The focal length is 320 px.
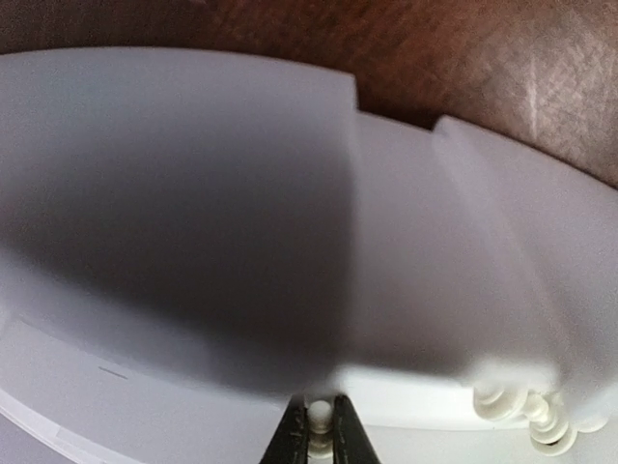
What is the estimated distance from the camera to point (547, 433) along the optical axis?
0.263ft

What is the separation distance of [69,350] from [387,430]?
12.1 cm

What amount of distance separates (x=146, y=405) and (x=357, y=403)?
0.225ft

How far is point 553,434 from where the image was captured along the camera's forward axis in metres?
0.08

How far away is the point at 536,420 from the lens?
0.08m

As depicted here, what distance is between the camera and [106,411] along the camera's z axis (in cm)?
8.2

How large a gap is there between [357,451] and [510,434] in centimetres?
8.8

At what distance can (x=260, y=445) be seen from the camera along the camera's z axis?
85 millimetres

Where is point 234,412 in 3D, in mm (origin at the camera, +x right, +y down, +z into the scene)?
(-26, 54, 91)

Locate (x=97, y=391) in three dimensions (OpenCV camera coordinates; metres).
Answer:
(-0.075, 0.051, 0.085)

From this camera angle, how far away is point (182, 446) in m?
0.08

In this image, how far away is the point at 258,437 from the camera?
87 mm

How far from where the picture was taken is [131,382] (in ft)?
0.30

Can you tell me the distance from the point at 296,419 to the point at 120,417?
2.36 inches

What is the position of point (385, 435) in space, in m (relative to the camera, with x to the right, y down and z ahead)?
(0.024, 0.069, 0.100)

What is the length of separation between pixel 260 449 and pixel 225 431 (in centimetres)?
1.2

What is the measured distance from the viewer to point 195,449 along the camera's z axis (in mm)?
82
